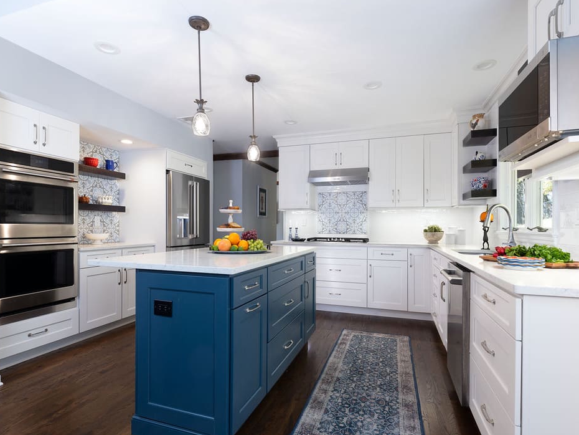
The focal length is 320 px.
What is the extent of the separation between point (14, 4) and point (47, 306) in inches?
91.9

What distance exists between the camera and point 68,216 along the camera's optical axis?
120 inches

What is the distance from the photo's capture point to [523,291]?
116cm

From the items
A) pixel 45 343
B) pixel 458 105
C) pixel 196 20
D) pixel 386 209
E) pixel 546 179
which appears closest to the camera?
pixel 546 179

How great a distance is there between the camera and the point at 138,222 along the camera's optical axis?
4.25 m

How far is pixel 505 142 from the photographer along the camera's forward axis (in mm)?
1917

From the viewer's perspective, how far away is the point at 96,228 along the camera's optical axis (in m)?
3.98

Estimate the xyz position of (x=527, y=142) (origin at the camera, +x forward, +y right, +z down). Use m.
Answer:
(1.58, 1.17, -0.37)

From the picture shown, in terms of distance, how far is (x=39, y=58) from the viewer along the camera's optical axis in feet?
8.96

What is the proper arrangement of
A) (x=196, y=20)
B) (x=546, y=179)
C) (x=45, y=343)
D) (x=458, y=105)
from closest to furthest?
1. (x=546, y=179)
2. (x=196, y=20)
3. (x=45, y=343)
4. (x=458, y=105)

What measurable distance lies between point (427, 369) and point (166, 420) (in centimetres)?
197

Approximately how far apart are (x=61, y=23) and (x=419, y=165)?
3.98m

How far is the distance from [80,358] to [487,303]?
3166mm

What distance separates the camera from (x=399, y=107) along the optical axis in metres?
3.79

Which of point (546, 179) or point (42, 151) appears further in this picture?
point (42, 151)

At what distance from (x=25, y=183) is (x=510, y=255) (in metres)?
3.61

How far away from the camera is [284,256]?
7.19 feet

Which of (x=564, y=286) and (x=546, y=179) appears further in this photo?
(x=546, y=179)

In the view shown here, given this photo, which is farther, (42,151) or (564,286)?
(42,151)

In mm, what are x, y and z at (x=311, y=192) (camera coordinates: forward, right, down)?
(4976, 345, -391)

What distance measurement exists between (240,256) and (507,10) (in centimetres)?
238

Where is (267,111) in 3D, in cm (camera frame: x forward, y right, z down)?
(392, -27, -129)

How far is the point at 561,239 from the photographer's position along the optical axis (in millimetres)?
2090
